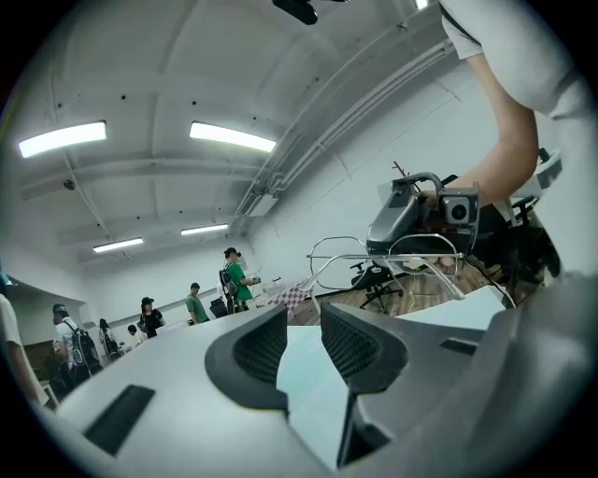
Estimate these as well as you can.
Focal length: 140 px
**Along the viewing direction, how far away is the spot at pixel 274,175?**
306 cm

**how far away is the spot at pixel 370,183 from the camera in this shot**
244 cm

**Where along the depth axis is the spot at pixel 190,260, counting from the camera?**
355 cm

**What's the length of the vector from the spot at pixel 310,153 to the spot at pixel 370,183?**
132 cm

